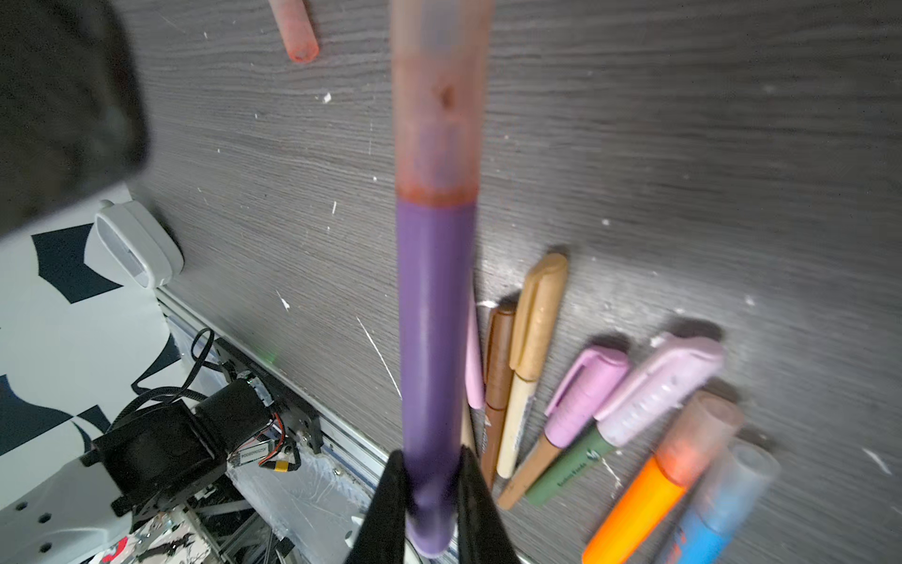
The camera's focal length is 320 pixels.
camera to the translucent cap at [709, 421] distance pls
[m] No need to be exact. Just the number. 0.11
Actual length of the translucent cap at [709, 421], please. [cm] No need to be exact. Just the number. 4
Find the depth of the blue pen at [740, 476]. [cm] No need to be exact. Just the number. 11
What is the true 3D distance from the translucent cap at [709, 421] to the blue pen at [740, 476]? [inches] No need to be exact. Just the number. 1
